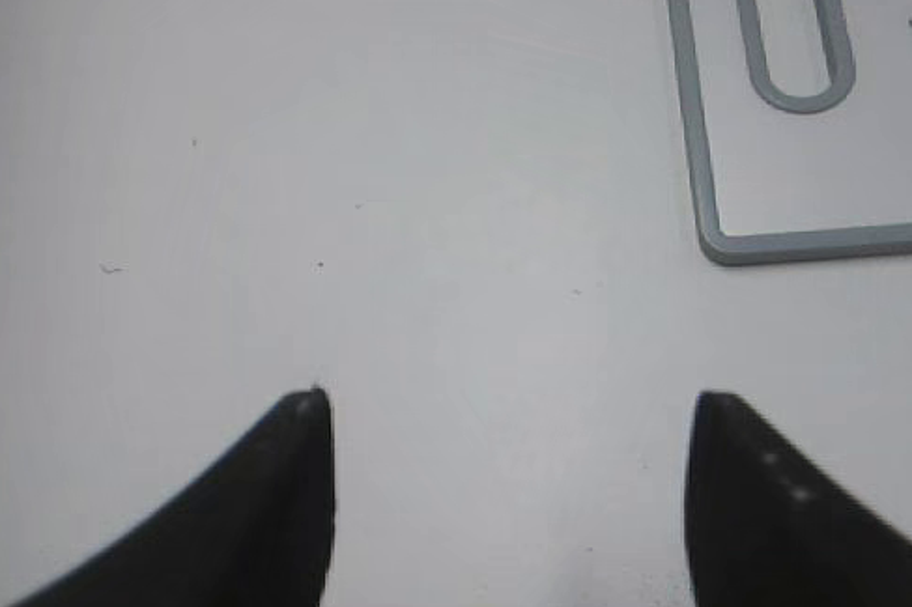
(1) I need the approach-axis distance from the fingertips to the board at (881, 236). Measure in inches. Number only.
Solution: 8.3
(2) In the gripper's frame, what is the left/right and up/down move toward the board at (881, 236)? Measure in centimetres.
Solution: right 13.9 and down 5.2
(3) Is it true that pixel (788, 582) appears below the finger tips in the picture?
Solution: yes
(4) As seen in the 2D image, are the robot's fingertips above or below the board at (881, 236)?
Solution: below
